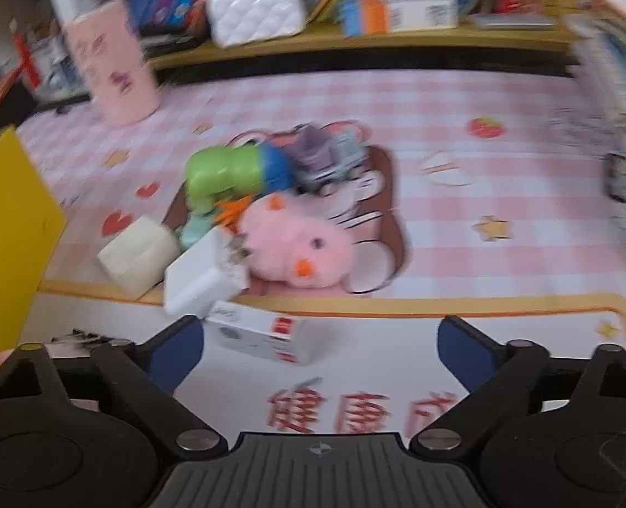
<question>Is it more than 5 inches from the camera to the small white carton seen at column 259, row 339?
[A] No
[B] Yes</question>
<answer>[B]</answer>
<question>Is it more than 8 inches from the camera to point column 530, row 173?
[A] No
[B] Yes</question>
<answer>[B]</answer>
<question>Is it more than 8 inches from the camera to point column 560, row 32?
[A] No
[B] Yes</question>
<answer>[B]</answer>
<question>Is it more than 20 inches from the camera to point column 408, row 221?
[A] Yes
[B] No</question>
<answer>[B]</answer>
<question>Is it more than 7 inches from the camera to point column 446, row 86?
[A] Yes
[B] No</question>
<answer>[A]</answer>
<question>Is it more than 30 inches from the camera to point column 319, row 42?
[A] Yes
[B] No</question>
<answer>[B]</answer>
